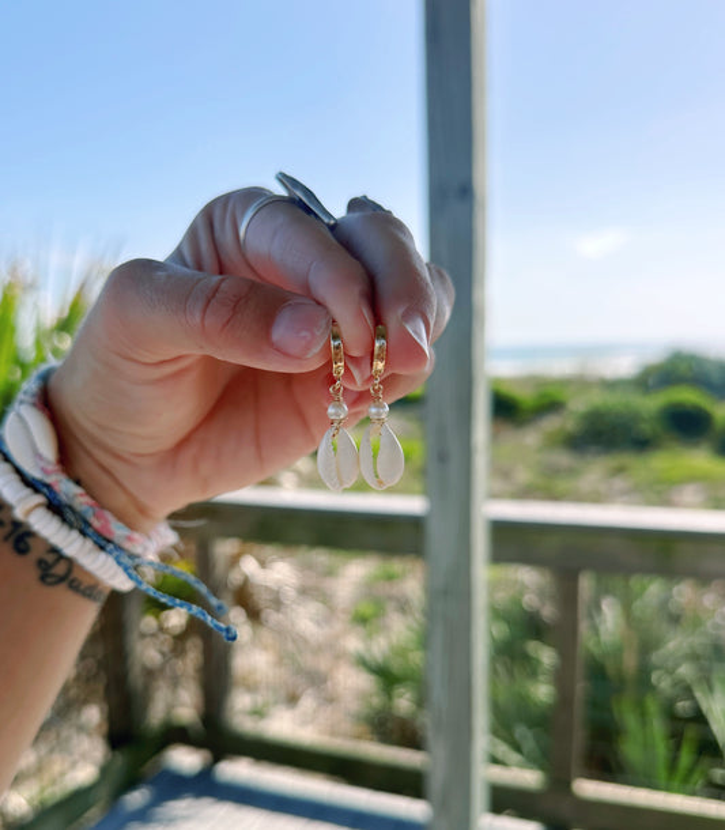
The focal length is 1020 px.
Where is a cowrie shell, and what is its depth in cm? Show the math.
Position in the image: (384, 459)
Opposite edges: (377, 423), (384, 489)
Apparent span = √((384 - 377)² + (489 - 423)²) = 66 px
Actual span ≈ 1.6 cm
Distance from the camera = focal length × actual span / apparent span = 1020 × 1.6 / 66 = 24.7 cm
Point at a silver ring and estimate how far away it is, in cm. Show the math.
Position in the image: (257, 210)
Opposite edges: (240, 231), (279, 193)
Apparent span = √((279 - 240)² + (231 - 193)²) = 54 px
Actual span ≈ 1.6 cm
Distance from the camera = focal length × actual span / apparent span = 1020 × 1.6 / 54 = 30.2 cm
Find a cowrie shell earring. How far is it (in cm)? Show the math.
Position in the image: (338, 436)
Opposite edges: (333, 323), (338, 490)
Apparent span = √((338 - 333)² + (490 - 323)²) = 167 px
Actual span ≈ 4.2 cm
Distance from the camera = focal length × actual span / apparent span = 1020 × 4.2 / 167 = 25.7 cm
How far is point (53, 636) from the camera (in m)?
0.35
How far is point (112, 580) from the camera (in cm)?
36.7
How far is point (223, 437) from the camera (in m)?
0.37
